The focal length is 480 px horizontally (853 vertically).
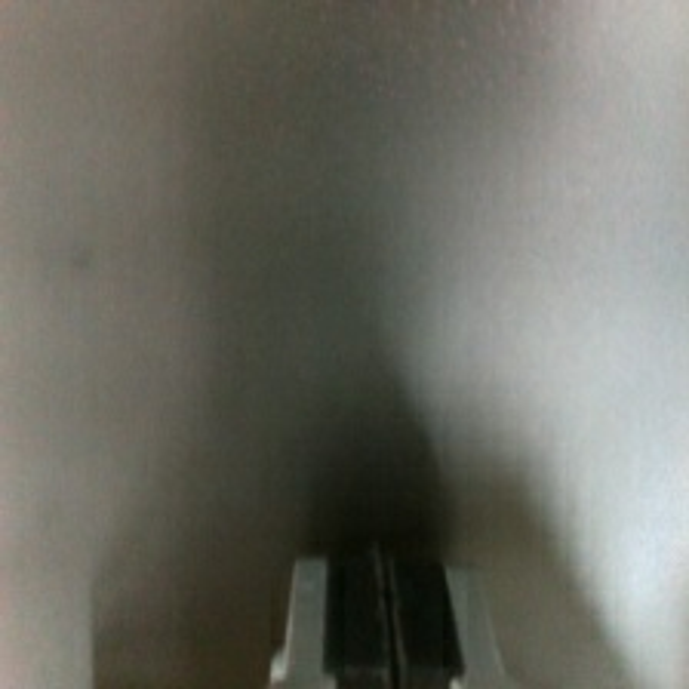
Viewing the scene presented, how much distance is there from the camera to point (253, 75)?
68mm

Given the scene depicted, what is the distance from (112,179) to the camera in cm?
7.1

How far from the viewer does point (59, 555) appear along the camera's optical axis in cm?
8.6

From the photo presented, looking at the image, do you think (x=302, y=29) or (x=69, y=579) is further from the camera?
(x=69, y=579)

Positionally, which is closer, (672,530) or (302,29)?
(302,29)

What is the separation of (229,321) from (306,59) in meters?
0.026

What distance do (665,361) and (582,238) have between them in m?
0.020

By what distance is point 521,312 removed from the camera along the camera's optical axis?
7.7 cm

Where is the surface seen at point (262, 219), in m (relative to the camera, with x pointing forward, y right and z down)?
(0.073, -0.013, -0.010)

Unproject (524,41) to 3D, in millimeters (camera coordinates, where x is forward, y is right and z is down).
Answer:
(68, 24, -23)

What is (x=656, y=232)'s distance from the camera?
0.075 m

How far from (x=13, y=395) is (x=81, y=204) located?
0.023 meters

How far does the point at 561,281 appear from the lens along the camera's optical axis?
0.076 m

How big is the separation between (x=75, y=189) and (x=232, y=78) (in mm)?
25

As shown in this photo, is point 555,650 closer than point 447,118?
No

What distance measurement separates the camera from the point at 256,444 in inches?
3.21

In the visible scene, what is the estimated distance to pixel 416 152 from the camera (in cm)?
7.1

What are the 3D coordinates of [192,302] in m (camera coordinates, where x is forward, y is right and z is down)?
(0.076, -0.024, -0.003)

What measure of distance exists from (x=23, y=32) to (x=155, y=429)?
37 mm

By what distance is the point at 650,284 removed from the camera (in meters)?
0.077
